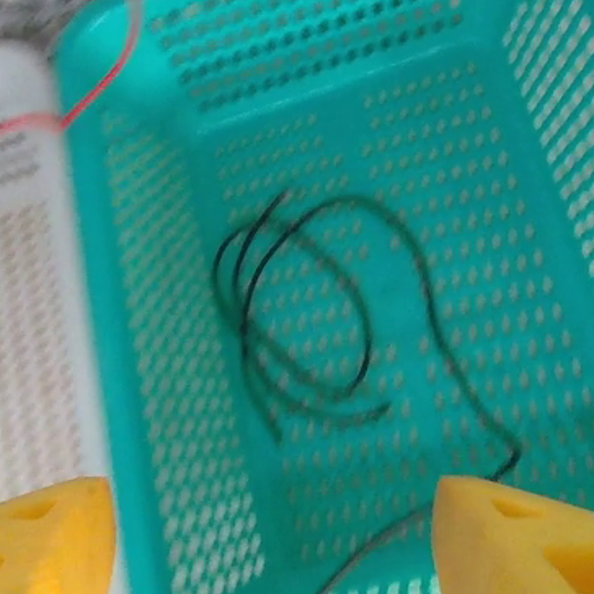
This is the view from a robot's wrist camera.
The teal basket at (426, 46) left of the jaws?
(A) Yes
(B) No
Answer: B
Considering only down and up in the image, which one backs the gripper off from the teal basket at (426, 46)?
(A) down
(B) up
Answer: A
